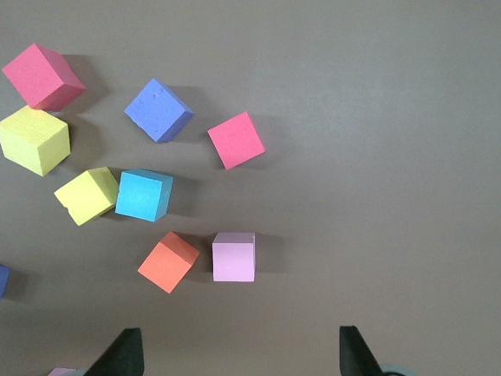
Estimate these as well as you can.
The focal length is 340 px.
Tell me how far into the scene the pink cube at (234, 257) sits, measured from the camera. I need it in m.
0.485 metres from the camera.
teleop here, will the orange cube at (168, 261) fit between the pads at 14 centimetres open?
Yes.
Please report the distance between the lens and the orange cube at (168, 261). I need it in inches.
That's 19.3 inches.
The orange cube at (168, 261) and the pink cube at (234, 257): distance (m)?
About 0.097 metres apart.
